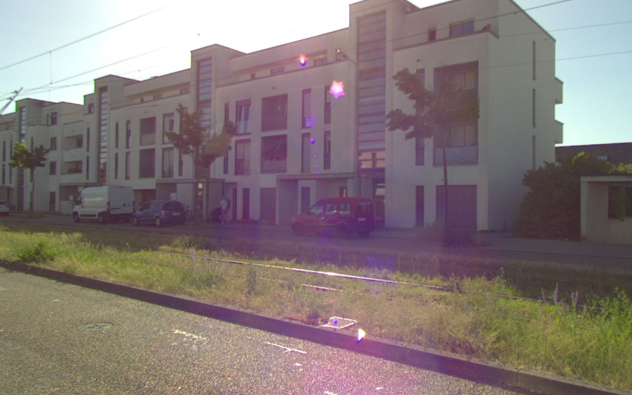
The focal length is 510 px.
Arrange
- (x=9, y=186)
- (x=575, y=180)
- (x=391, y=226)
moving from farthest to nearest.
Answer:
(x=9, y=186) → (x=391, y=226) → (x=575, y=180)

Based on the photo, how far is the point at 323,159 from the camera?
32.2 metres

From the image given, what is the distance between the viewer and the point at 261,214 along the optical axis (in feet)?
117

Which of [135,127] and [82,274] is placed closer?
[82,274]

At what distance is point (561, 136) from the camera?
118 feet

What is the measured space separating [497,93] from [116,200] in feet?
80.8

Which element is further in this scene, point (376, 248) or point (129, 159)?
point (129, 159)

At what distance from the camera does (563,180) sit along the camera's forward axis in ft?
75.8

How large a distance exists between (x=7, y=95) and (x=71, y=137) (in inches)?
1229

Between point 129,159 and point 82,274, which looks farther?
point 129,159

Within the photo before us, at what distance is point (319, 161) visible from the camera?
3236 centimetres

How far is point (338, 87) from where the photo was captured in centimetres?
3148

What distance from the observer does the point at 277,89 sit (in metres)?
34.8

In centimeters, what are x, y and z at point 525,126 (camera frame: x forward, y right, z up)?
(2984, 1217, 401)

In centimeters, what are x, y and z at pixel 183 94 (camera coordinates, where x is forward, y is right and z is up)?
(4556, -1180, 889)

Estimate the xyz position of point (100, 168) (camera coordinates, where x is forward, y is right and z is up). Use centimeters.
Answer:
(5072, -2136, 276)

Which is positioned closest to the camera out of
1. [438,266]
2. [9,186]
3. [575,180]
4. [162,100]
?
[438,266]

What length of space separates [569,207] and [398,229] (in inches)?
367

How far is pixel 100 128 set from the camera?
5018cm

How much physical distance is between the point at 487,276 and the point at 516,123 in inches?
828

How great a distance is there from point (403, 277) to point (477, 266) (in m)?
3.15

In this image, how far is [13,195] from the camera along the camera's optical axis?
6430 centimetres

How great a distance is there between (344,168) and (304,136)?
3963 mm
